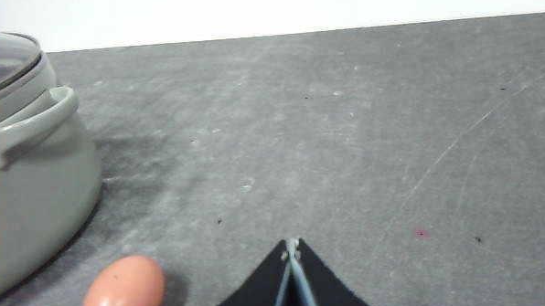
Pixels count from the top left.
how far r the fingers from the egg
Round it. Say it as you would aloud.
fifteen centimetres
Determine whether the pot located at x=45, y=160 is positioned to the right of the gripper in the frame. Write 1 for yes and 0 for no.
0
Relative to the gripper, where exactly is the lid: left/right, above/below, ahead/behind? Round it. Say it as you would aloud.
left: twenty-three centimetres, then up: four centimetres, then forward: twenty-five centimetres
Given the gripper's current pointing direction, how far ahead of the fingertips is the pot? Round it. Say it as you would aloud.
fifteen centimetres
